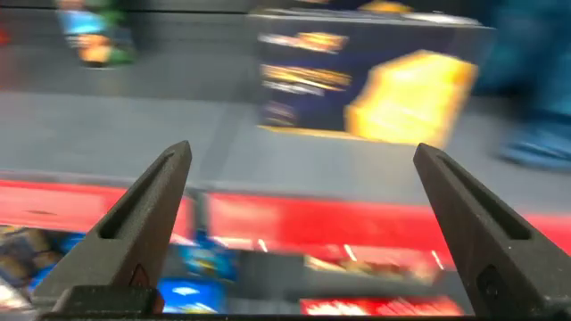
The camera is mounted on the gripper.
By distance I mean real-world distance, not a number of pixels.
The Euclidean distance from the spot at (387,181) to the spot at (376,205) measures 1.1 in.
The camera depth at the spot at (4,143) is 10.4 in.
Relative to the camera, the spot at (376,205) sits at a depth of 8.3 in.
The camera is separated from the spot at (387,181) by 9.1 in.
